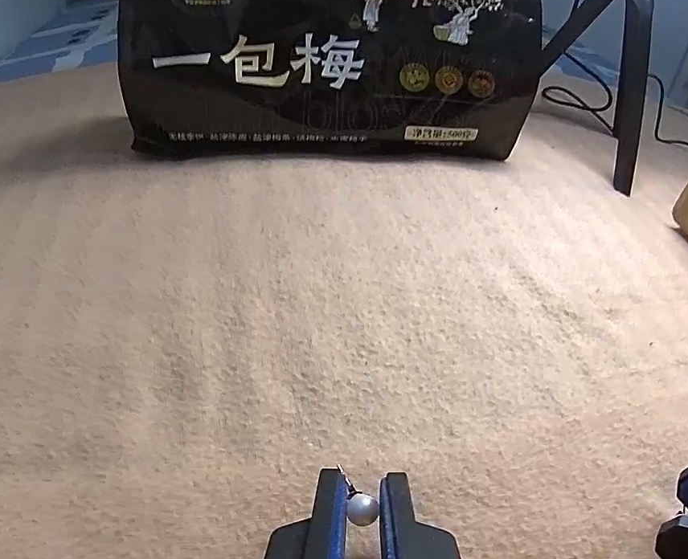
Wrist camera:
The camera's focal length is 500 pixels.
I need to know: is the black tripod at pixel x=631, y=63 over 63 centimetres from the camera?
no
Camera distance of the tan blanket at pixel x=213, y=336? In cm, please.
roughly 16.8 centimetres
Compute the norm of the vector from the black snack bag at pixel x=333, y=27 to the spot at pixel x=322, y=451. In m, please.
roughly 0.215 metres
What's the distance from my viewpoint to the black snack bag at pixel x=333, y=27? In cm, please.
roughly 24.4 centimetres
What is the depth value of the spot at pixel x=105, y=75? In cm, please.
roughly 35.5 centimetres
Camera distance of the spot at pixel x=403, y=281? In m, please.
roughly 0.200 metres
